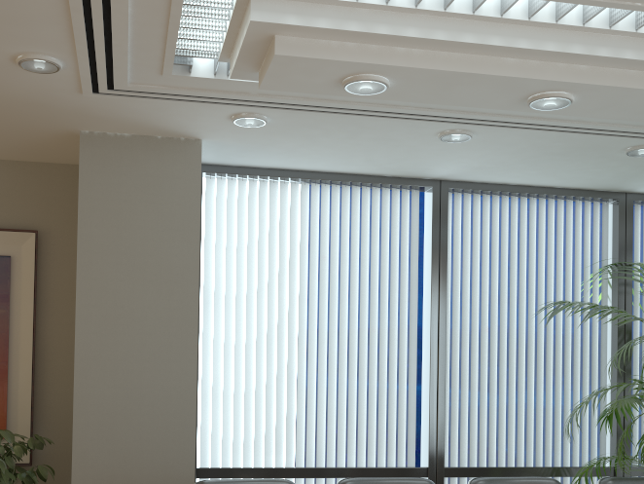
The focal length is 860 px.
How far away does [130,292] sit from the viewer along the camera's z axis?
560 centimetres

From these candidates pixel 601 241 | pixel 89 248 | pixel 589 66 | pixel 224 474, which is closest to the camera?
pixel 589 66

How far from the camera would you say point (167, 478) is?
5.46 meters

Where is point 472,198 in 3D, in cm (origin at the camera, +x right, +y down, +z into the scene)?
(122, -35, 712)

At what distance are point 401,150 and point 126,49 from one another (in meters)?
2.36

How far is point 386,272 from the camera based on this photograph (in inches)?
269

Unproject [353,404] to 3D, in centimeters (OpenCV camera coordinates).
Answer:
(25, 126, 660)

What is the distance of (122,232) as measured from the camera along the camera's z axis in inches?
222

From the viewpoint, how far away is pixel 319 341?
6.60 meters

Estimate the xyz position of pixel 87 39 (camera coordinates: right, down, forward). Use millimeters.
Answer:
(-1109, -944, 4180)

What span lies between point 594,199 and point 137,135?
12.4 ft

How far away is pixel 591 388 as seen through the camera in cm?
705

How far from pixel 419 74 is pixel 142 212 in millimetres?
2358

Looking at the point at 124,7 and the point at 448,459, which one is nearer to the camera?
the point at 124,7

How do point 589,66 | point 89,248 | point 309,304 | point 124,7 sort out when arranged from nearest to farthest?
1. point 124,7
2. point 589,66
3. point 89,248
4. point 309,304

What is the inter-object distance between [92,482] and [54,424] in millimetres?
1034

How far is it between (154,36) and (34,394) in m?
3.23

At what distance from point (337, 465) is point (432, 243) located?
1.88 m

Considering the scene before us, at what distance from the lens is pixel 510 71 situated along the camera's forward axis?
13.5 feet

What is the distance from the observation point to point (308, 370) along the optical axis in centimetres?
655

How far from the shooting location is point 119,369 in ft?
18.1

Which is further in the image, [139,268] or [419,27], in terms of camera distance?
[139,268]

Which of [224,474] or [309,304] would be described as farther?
[309,304]
